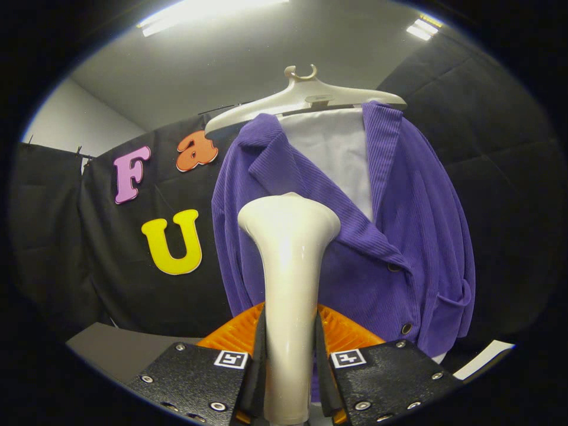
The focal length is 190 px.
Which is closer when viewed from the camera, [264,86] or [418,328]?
[418,328]

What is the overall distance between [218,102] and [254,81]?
631mm

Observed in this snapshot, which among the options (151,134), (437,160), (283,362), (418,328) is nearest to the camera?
(283,362)

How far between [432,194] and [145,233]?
1035mm

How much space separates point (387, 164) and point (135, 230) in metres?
1.019

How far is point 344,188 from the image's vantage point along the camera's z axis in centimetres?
24.7

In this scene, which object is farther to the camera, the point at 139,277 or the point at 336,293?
the point at 139,277

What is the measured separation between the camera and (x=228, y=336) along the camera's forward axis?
3.24 inches

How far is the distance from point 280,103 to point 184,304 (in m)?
0.940

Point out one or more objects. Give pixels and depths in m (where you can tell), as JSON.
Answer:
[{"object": "cream garment steamer", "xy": [289, 278], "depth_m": 0.114}, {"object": "patch pocket", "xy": [449, 305]}, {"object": "pale plastic hanger", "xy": [306, 97]}, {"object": "white garment", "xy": [336, 154], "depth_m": 0.258}]

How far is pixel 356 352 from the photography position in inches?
2.24

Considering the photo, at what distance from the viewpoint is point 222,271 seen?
0.251m

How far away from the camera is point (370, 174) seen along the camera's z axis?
239mm

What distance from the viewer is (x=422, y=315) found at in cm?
19.4

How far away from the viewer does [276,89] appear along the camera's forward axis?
89.64 inches

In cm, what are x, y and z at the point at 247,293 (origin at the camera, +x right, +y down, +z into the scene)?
(-4.8, 11.9, 22.7)

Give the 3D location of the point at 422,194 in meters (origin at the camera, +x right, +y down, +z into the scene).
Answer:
(0.197, -0.032, 0.225)

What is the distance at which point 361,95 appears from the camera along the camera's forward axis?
11.25 inches
